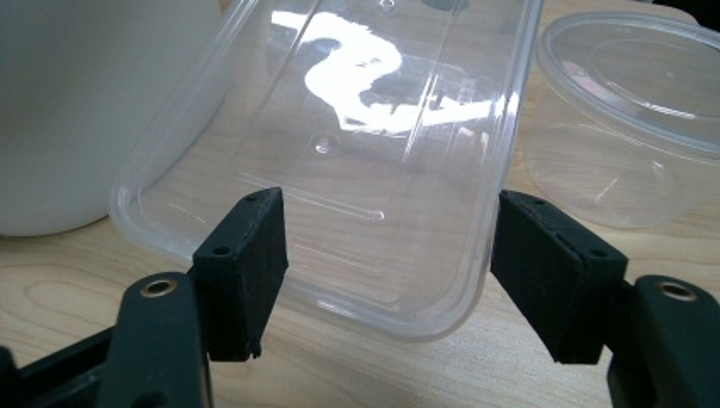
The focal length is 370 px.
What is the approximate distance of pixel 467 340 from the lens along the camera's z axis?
0.150 meters

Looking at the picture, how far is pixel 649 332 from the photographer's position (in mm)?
59

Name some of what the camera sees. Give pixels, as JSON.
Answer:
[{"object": "clear round container", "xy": [624, 119]}, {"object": "clear rectangular container", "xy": [357, 160]}]

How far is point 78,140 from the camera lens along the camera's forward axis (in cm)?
15.1

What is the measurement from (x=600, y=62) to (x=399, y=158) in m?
0.110

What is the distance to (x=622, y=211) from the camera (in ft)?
0.646

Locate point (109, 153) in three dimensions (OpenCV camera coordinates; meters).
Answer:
(-0.113, -0.023, 0.165)

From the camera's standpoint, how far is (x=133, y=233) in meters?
0.174

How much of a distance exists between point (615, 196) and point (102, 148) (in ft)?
0.842

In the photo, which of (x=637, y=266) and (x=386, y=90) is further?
(x=386, y=90)

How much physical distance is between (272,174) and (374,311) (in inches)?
3.77

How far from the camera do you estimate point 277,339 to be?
0.147 meters

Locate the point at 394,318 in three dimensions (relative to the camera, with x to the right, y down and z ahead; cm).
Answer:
(1.5, 4.8, 15.5)

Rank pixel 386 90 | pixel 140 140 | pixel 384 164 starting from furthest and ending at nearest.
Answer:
pixel 386 90
pixel 384 164
pixel 140 140

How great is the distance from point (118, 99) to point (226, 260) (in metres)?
0.131

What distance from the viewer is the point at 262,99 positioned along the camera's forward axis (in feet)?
0.800

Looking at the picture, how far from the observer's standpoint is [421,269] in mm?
171

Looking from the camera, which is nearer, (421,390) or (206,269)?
(206,269)
